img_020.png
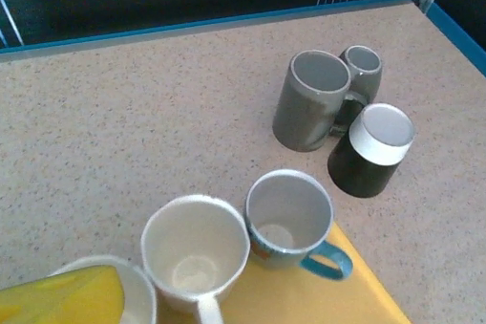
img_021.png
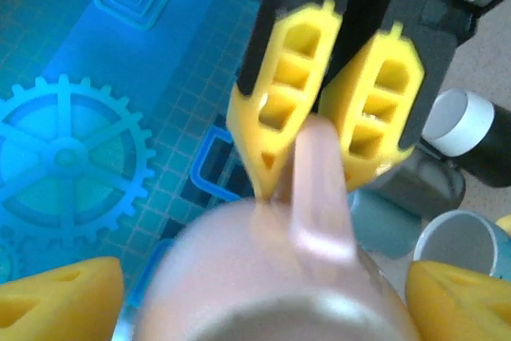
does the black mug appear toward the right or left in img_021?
right
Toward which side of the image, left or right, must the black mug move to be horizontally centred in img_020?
left
